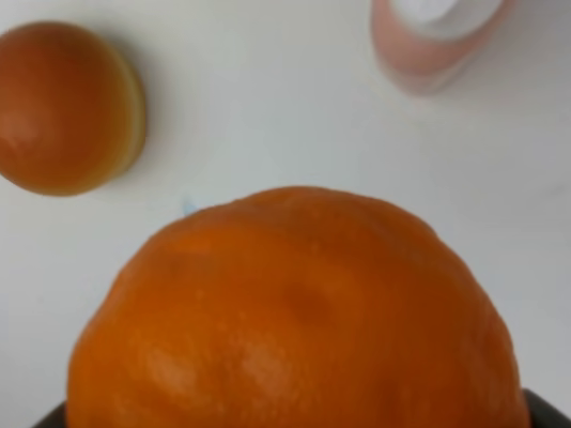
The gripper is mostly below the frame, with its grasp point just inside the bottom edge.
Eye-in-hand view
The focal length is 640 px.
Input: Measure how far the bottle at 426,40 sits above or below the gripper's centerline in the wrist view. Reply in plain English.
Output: That's 6.2 cm up, gripper frame.
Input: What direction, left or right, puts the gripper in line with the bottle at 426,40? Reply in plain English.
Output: Right, I think.
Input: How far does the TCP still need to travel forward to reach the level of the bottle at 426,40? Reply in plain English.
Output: Around 8.3 cm forward.
